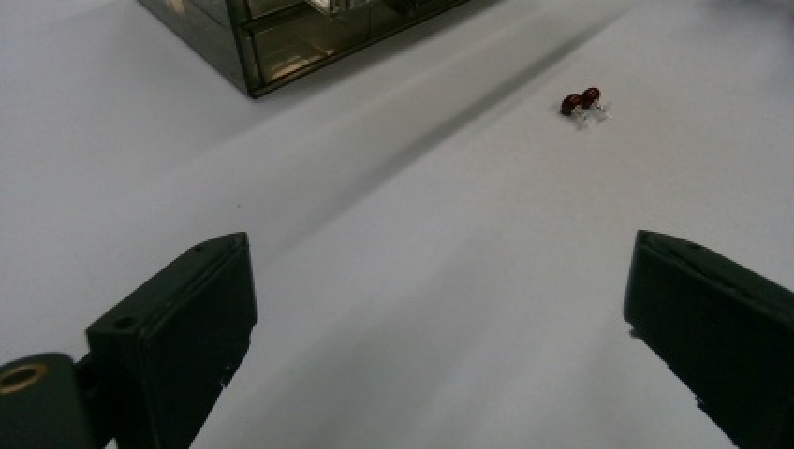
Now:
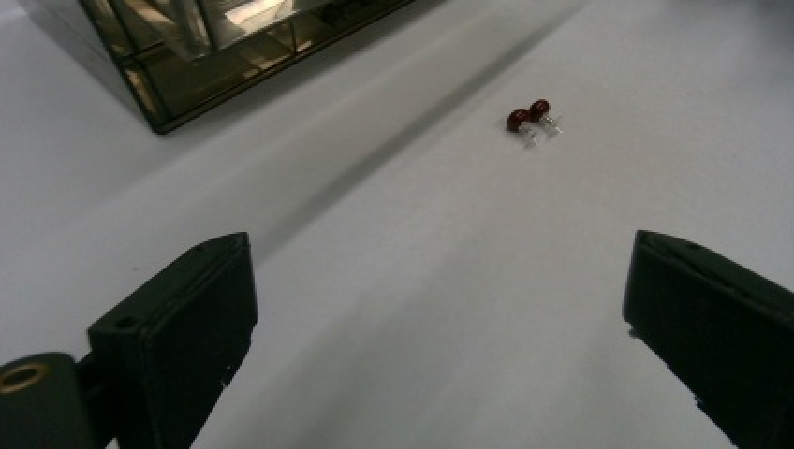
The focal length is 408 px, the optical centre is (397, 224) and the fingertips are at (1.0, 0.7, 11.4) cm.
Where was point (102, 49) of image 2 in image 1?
[222, 13]
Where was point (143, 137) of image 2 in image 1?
[237, 100]
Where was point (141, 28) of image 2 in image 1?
[257, 0]
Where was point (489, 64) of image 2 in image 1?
[543, 56]
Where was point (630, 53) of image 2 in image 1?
[671, 54]
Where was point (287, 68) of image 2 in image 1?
[362, 49]
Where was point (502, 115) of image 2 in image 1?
[557, 98]
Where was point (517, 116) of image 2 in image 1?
[571, 101]
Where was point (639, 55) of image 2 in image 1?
[679, 56]
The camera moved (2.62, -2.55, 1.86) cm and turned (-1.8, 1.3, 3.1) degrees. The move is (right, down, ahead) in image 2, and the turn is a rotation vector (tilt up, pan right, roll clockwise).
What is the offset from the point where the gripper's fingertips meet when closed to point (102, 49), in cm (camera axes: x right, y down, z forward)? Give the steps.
Match in image 1: (222, 13)
Lens distortion: small
Corrected for the turn = (222, 13) rotated by (1.8, -1.3, -3.1) degrees = (196, 5)
Shift in x = 196 - 102 = 94 px
Pixels from centre = 196 - 397 = -201 px
Depth = (focal length × move right - pixels from centre × move ahead) / shift = (408 × 2.62 - (-201) × 1.86) / 94 = (1068.96 - (-373.86)) / 94 = 1442.82 / 94 = 15.3 cm
Right of the camera ≈ -11.2 cm
Down from the camera ≈ -6.7 cm
From the fingertips = (right, down, depth) - fingertips = (-11.2, -6.7, 15.3) - (1.0, 0.7, 11.4) = (-12.2, -7.4, 3.9) cm
Would the fingertips close on that exact spot? no
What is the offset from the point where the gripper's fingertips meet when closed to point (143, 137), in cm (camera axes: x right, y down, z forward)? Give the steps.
Match in image 1: (237, 100)
Lens distortion: small
Corrected for the turn = (237, 100) rotated by (1.8, -1.3, -3.1) degrees = (218, 94)
Shift in x = 218 - 143 = 75 px
Pixels from centre = 218 - 397 = -179 px
Depth = (focal length × move right - pixels from centre × move ahead) / shift = (408 × 2.62 - (-179) × 1.86) / 75 = (1068.96 - (-332.94)) / 75 = 1401.9 / 75 = 18.7 cm
Right of the camera ≈ -11.8 cm
Down from the camera ≈ -4.1 cm
From the fingertips = (right, down, depth) - fingertips = (-11.8, -4.1, 18.7) - (1.0, 0.7, 11.4) = (-12.8, -4.8, 7.3) cm
Would the fingertips close on that exact spot? no
